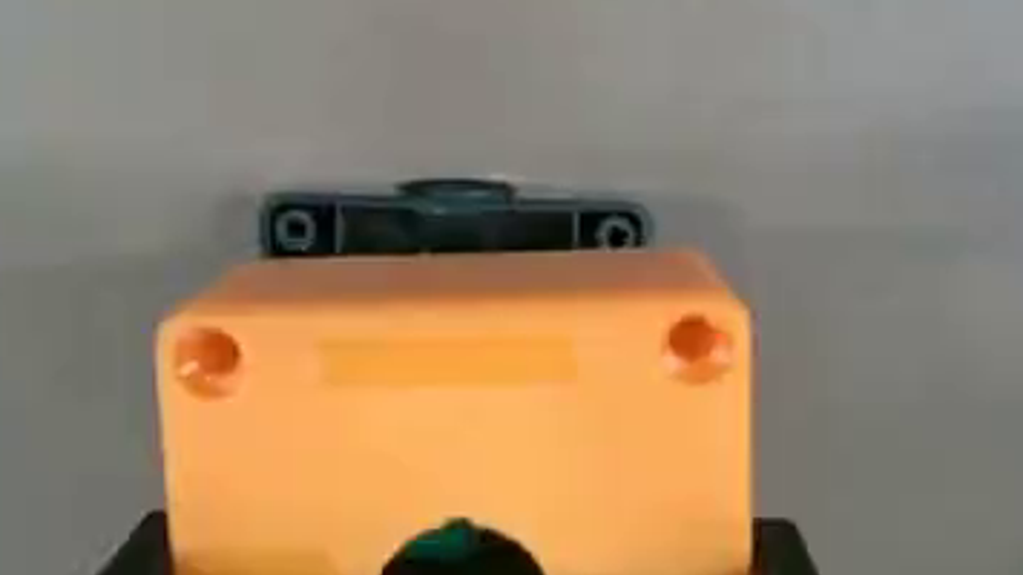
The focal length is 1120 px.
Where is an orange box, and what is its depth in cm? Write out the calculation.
Location: (553, 401)
Endpoints: (176, 562), (747, 554)
Apparent size = √((747 − 176)² + (562 − 554)²) = 571 px
Physical size ≈ 6.9 cm
Distance from the camera = focal length × physical size ÷ apparent size = 1120 × 6.9 ÷ 571 = 13.5 cm
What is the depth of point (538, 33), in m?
0.224
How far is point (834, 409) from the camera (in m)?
0.233
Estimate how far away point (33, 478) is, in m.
0.222
